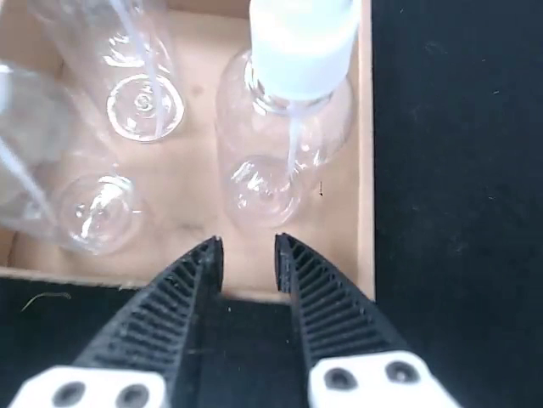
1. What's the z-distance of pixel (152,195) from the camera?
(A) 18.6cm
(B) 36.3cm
A
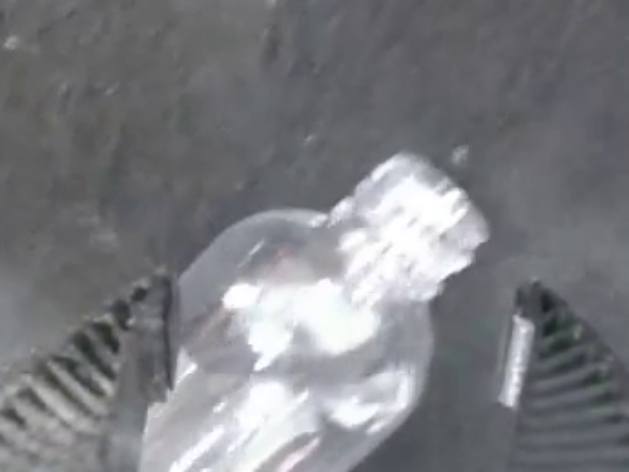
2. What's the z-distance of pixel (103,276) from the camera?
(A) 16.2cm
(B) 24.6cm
A
